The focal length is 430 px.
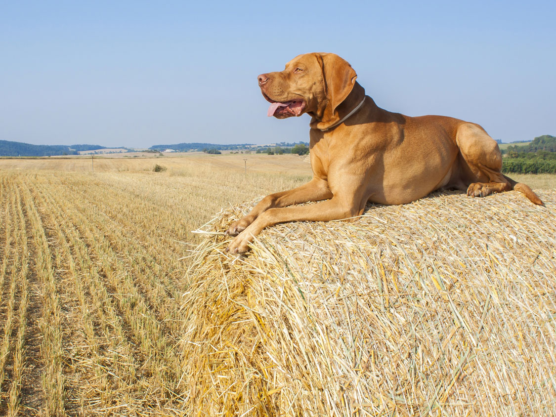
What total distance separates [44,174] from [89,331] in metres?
24.2

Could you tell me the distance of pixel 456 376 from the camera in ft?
8.23

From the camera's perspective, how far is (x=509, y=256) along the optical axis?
308cm

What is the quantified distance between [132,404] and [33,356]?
1479mm

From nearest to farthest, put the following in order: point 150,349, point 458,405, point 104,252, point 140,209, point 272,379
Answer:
1. point 458,405
2. point 272,379
3. point 150,349
4. point 104,252
5. point 140,209

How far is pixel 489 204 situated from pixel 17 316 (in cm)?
546

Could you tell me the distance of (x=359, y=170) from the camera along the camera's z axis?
3.49m

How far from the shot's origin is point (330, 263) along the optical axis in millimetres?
2867

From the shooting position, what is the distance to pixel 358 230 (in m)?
3.18

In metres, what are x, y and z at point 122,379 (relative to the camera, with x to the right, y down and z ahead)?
(-1.50, 1.65, 4.02)

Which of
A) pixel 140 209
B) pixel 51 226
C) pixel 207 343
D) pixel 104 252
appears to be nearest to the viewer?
pixel 207 343

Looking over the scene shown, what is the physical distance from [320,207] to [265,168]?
34.5m

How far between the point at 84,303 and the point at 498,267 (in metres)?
4.94

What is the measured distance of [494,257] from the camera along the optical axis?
10.00 ft

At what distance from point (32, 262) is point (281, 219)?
6099 millimetres

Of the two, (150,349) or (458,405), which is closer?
(458,405)

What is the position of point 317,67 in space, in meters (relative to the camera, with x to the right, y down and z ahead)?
(0.31, -1.12, 3.42)

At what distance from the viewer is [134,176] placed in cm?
2655

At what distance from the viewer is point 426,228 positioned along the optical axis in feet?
10.9

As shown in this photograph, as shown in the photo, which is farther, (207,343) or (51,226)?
(51,226)

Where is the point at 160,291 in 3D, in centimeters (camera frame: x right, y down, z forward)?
(-168, 118, 600)

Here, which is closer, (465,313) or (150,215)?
(465,313)

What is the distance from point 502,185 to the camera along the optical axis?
4.37 meters
